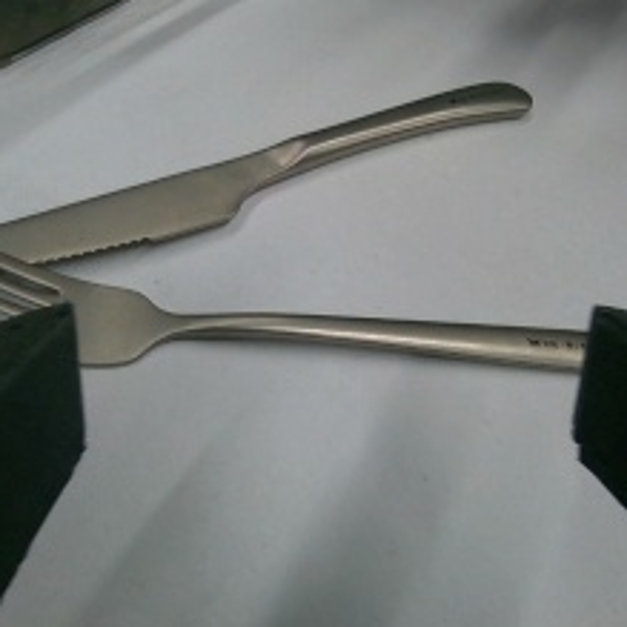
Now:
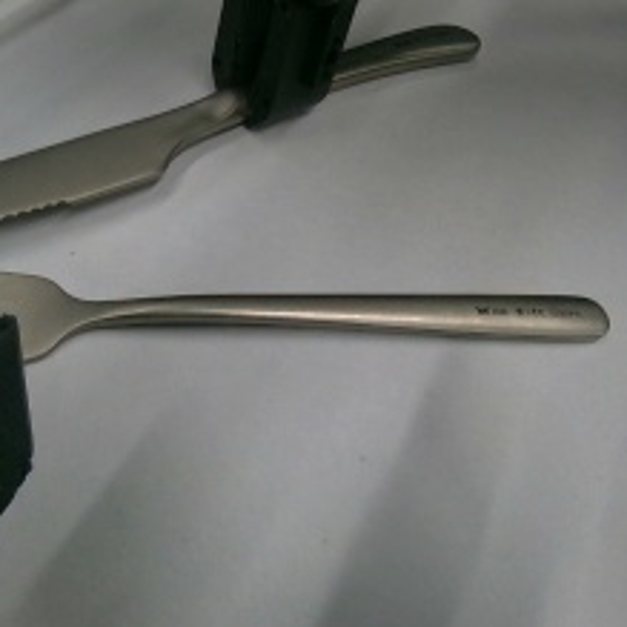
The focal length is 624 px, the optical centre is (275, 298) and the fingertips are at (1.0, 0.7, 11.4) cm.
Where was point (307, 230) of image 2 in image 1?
[367, 263]
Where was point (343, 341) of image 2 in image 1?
[402, 363]
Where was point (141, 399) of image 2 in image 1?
[218, 404]
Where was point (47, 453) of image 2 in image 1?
[133, 449]
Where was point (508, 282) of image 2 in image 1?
[555, 317]
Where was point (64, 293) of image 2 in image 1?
[153, 306]
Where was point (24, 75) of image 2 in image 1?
[110, 121]
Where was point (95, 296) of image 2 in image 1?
[180, 309]
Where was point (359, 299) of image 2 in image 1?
[417, 325]
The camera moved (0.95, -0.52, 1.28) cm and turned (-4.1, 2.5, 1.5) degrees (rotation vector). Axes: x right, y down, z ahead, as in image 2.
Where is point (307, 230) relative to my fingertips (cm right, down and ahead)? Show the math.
In image 1: (367, 263)
Lens distortion: small
Corrected for the turn = (367, 263) rotated by (4.1, -2.5, -1.5) degrees = (338, 216)
Parallax in x = 338 - 307 = 31 px
Pixels from centre = 338 - 275 = 63 px
Depth = (focal length · move right - pixels from centre · move ahead) / parallax = (624 · 0.95 - 63 · 1.28) / 31 = (592.8 - 80.64) / 31 = 512.16 / 31 = 16.5 cm
Right of the camera = (x - centre x) · depth / focal length = (307 - 275) · 16.5 / 624 = 0.8 cm
Down from the camera = (y - centre y) · depth / focal length = (230 - 298) · 16.5 / 624 = -1.8 cm
From the fingertips = (right, down, depth) - fingertips = (0.8, -1.8, 16.5) - (1.0, 0.7, 11.4) = (-0.2, -2.5, 5.1) cm
Would closing now pinch that exact spot? no
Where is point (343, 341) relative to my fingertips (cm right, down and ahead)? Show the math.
In image 1: (402, 363)
Lens distortion: small
Corrected for the turn = (402, 363) rotated by (4.1, -2.5, -1.5) degrees = (374, 315)
Parallax in x = 374 - 343 = 31 px
Pixels from centre = 374 - 275 = 99 px
Depth = (focal length · move right - pixels from centre · move ahead) / parallax = (624 · 0.95 - 99 · 1.28) / 31 = (592.8 - 126.72) / 31 = 466.08 / 31 = 15.0 cm
Right of the camera = (x - centre x) · depth / focal length = (343 - 275) · 15.0 / 624 = 1.6 cm
Down from the camera = (y - centre y) · depth / focal length = (341 - 298) · 15.0 / 624 = 1.0 cm
From the fingertips = (right, down, depth) - fingertips = (1.6, 1.0, 15.0) - (1.0, 0.7, 11.4) = (0.6, 0.3, 3.6) cm
Would closing now pinch that exact spot? no
